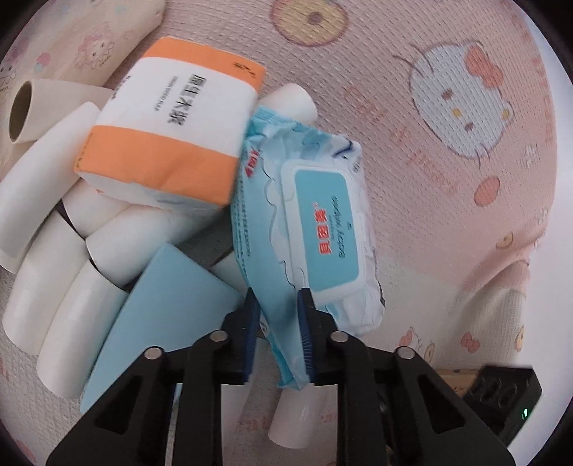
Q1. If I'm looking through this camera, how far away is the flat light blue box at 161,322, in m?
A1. around 0.109 m

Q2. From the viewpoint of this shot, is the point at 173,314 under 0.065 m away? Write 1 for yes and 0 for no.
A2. 0

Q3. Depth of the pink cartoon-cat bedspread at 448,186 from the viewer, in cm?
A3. around 23.1 cm

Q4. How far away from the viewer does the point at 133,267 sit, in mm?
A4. around 107 mm

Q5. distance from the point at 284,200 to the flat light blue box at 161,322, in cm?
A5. around 10.3 cm

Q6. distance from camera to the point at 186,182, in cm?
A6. around 8.8 cm

